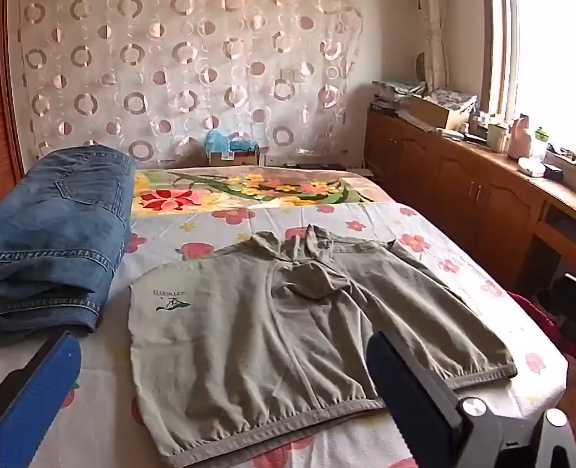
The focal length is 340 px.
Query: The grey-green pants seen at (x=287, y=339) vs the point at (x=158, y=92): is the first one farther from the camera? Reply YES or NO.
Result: NO
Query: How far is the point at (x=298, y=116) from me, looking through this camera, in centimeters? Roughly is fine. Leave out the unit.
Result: 207
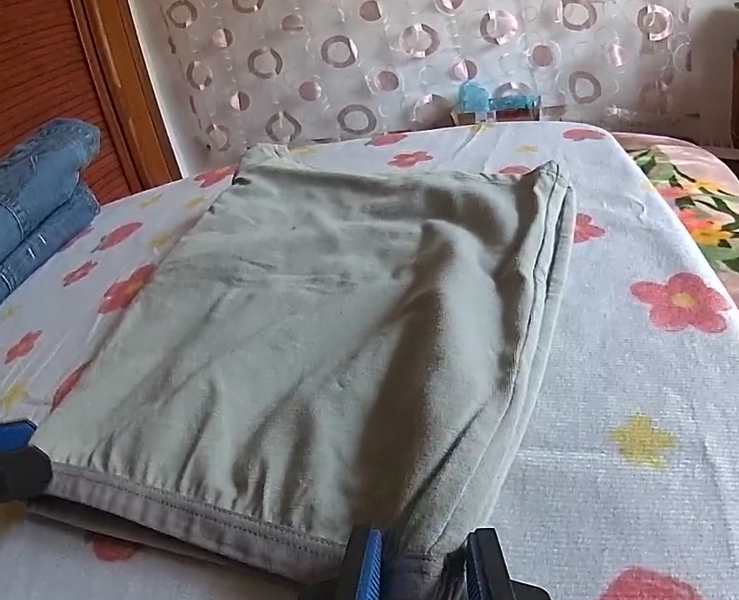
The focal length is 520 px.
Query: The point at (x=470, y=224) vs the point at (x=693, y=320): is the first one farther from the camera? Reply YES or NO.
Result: YES
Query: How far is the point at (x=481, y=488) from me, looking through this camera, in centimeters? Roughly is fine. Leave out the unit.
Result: 12
